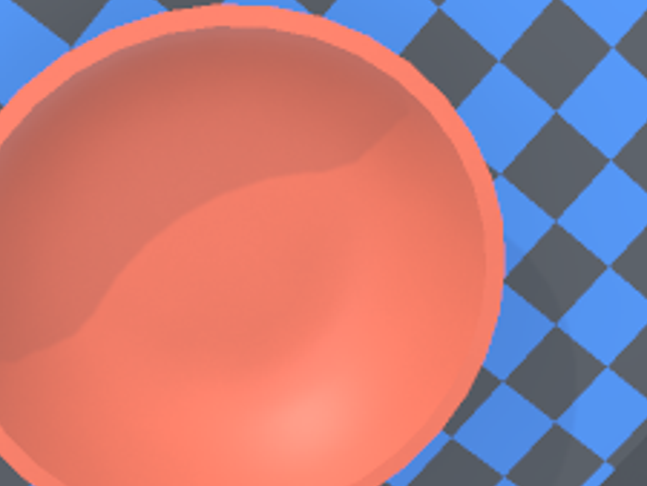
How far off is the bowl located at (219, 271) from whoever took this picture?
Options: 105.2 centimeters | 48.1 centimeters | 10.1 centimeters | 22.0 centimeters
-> 22.0 centimeters
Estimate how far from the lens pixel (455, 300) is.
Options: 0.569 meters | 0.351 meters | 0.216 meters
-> 0.216 meters
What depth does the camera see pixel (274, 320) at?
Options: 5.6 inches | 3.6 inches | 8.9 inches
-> 8.9 inches
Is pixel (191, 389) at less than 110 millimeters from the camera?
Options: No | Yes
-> No
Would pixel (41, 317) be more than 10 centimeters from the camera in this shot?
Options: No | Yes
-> Yes
